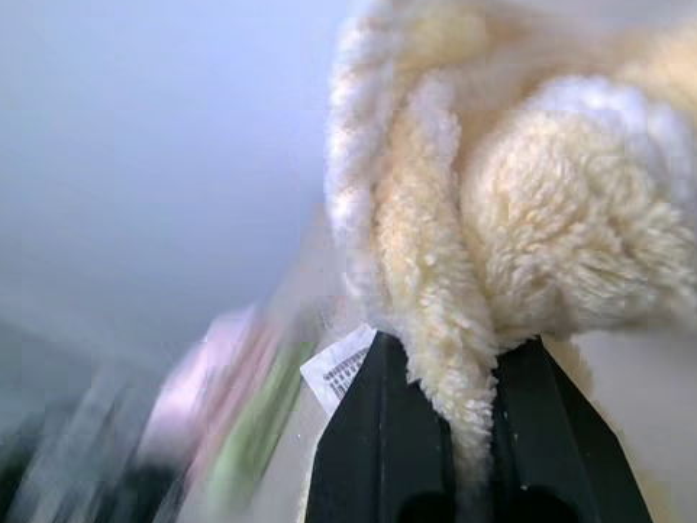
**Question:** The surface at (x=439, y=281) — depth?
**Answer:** From the lens, the surface at (x=439, y=281) is about 6.3 centimeters away.

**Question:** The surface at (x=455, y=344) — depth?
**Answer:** From the lens, the surface at (x=455, y=344) is about 6.3 centimeters away.

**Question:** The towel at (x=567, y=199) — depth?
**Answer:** From the lens, the towel at (x=567, y=199) is about 6.3 centimeters away.

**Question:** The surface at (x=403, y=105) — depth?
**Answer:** From the lens, the surface at (x=403, y=105) is about 7.8 centimeters away.

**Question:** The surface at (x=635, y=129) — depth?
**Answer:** From the lens, the surface at (x=635, y=129) is about 6.5 centimeters away.

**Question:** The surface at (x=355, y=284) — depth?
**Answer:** From the lens, the surface at (x=355, y=284) is about 7.0 centimeters away.

